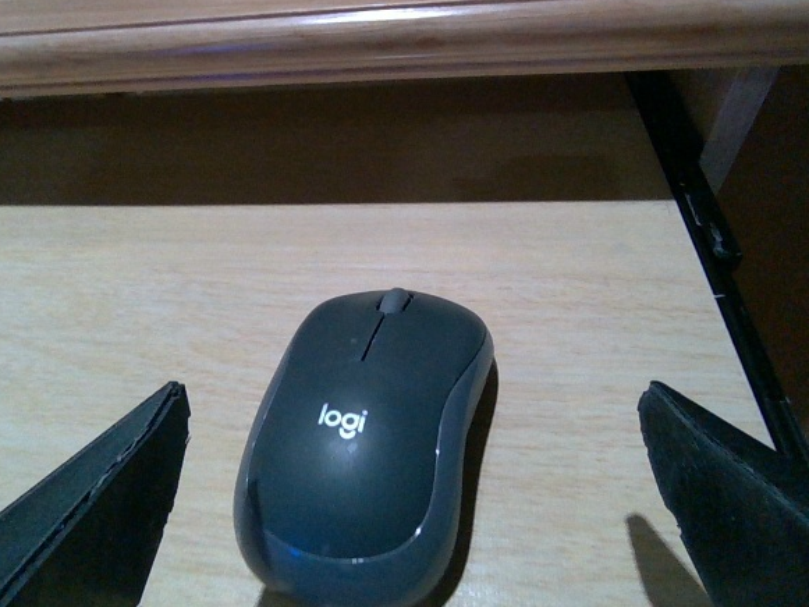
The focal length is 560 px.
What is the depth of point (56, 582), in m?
0.065
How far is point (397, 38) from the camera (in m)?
0.199
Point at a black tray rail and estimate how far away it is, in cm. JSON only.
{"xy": [712, 245], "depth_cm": 19.2}
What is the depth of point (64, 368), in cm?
19.5
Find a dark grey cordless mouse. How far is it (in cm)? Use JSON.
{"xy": [366, 440], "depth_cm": 12.3}
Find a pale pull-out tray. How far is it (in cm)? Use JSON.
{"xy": [85, 302], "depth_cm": 21.9}
